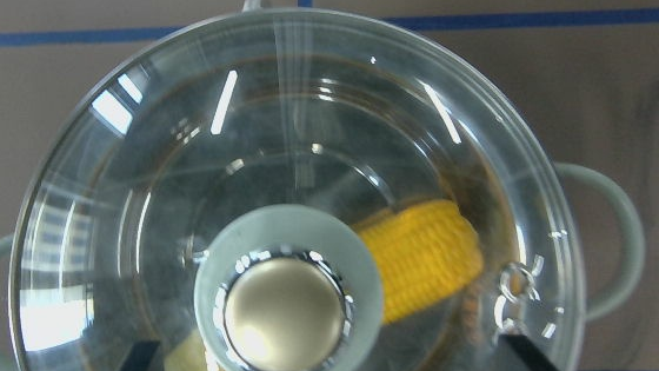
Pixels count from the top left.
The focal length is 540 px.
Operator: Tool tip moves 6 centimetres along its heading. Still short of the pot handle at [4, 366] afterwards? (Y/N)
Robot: Y
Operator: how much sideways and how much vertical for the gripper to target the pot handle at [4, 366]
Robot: Left: 14.2 centimetres and down: 5.0 centimetres
